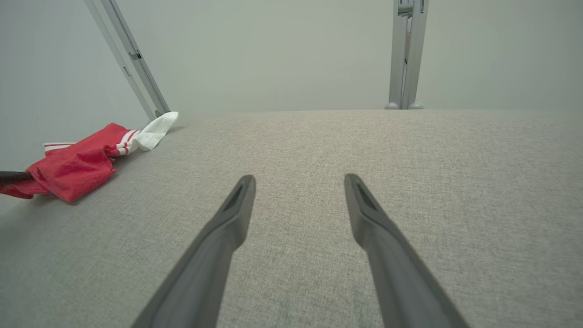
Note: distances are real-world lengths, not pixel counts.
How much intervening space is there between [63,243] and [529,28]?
0.902m

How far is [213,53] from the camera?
0.799 metres

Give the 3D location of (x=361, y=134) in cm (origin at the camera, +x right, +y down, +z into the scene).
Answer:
(9.5, -3.9, 30.1)

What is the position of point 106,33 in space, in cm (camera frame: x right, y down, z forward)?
(-65.8, -46.4, 76.7)

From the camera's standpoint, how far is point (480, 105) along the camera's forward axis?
58.5cm

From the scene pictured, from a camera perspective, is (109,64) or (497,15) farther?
(109,64)

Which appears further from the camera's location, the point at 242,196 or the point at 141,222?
the point at 141,222

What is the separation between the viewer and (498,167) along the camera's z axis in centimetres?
20.6

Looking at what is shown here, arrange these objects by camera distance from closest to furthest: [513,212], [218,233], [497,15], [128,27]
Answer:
[218,233] < [513,212] < [497,15] < [128,27]

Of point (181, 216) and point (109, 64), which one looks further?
point (109, 64)

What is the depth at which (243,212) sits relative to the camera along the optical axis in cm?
8.9

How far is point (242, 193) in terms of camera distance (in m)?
0.095

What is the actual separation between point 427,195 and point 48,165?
1.498ft

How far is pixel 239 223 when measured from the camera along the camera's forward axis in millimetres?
84

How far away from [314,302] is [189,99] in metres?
1.017

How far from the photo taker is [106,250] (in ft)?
0.720

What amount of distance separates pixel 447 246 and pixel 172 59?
1036mm

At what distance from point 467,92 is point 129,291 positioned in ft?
2.560

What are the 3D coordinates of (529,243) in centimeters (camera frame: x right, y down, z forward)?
(16.3, 5.5, 14.6)

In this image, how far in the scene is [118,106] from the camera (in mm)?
818

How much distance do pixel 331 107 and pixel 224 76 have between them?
1.369 feet

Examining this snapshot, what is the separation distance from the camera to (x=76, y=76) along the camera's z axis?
2.261 feet

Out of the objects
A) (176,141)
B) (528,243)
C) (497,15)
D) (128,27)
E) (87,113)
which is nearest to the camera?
(528,243)
